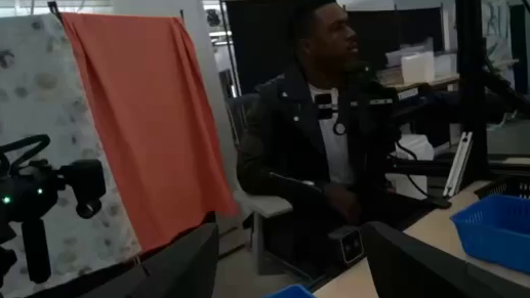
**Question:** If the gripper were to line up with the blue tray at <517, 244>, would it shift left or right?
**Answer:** Right

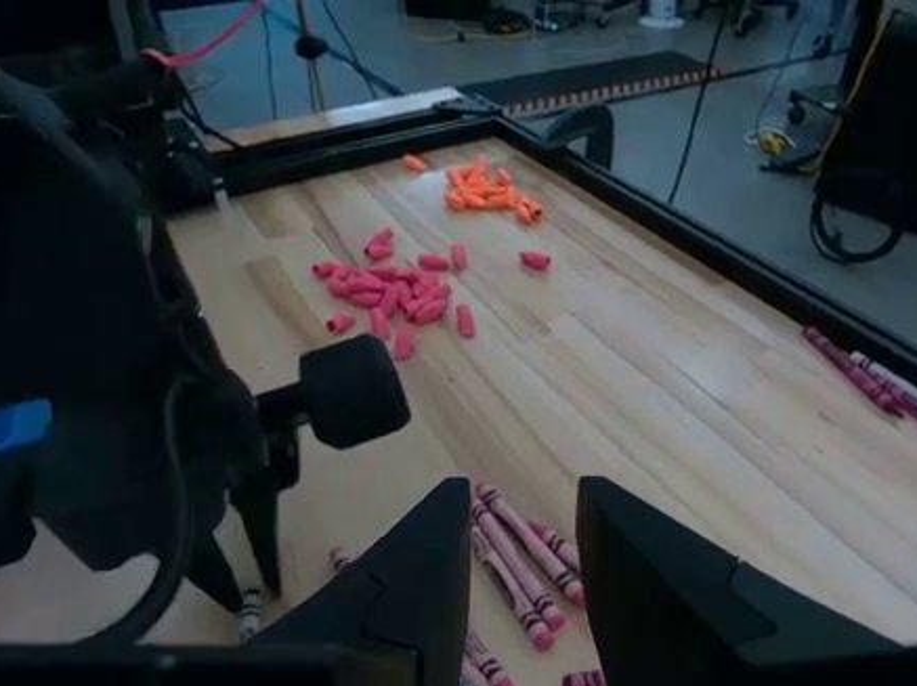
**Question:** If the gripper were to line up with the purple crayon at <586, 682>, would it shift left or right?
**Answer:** Right

